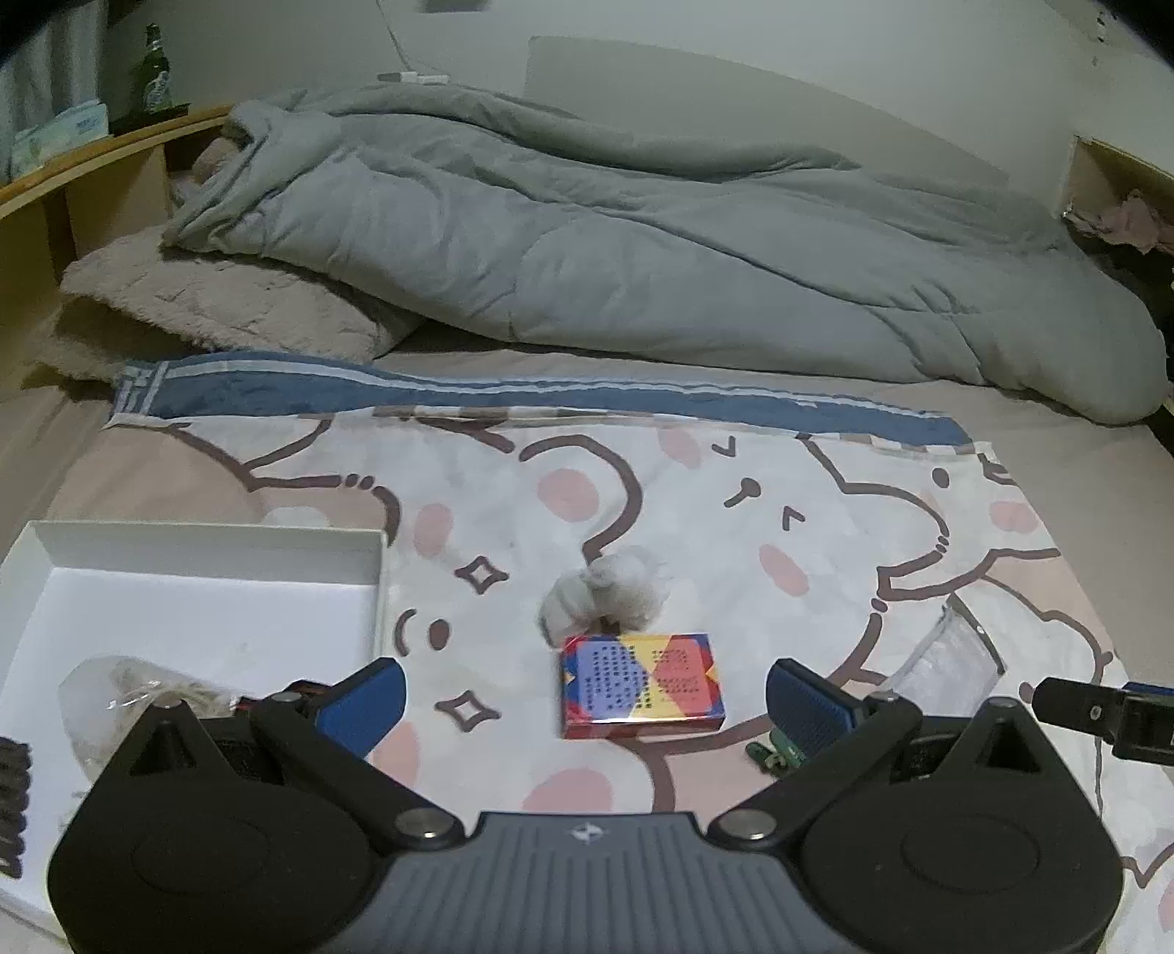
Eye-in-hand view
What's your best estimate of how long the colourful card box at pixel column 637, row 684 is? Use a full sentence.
Physically, the colourful card box at pixel column 637, row 684 is about 92 millimeters in length.
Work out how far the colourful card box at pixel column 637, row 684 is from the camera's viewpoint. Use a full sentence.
The colourful card box at pixel column 637, row 684 lies at roughly 306 millimeters from the camera.
